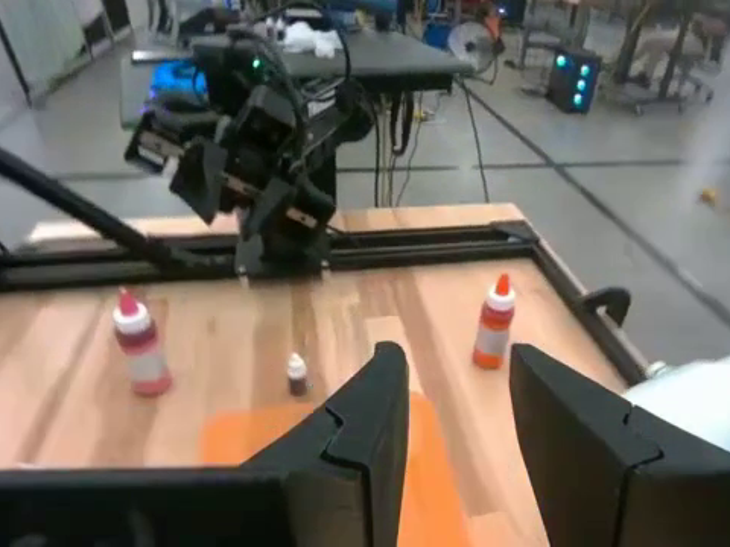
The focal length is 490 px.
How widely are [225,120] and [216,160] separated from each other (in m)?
0.039

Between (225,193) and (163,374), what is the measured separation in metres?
0.192

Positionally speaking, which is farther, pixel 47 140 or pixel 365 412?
pixel 47 140

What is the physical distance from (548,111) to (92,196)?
11.242 feet

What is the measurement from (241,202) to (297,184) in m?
0.055

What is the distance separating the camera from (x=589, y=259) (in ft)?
7.465

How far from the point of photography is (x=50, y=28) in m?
4.119

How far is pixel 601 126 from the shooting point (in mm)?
3806

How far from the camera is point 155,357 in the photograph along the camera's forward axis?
1.611ft

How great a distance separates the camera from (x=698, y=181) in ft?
9.922

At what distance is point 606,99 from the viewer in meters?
4.347

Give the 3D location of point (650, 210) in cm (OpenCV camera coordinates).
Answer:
(164.5, -36.5, 269.4)

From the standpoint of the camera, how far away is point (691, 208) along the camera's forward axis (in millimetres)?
2724

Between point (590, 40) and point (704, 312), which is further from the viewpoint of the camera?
point (590, 40)

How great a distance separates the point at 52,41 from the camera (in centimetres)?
411.7

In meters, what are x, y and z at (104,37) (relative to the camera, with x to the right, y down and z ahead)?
(-2.463, -2.250, 4.933)

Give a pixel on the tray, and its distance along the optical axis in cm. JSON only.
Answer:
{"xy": [432, 483], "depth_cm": 41.8}
